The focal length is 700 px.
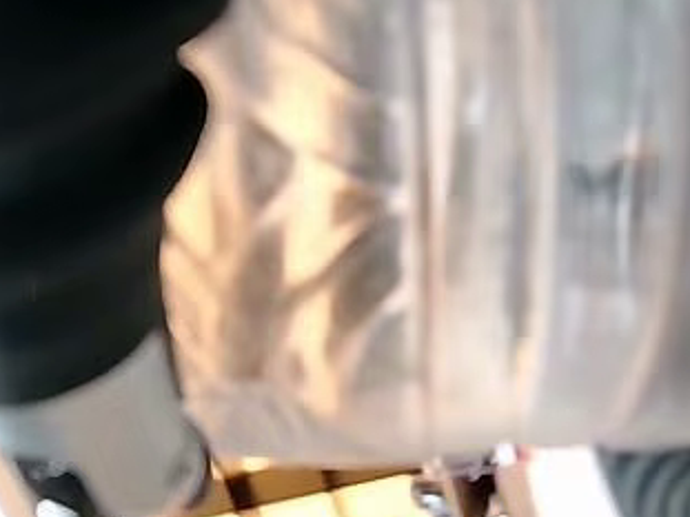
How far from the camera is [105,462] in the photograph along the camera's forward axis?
0.148 metres

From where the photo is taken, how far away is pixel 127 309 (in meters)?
0.143

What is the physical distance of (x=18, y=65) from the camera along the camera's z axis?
0.094 metres

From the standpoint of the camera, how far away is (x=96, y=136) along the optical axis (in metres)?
0.110

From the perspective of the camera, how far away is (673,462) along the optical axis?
203 millimetres
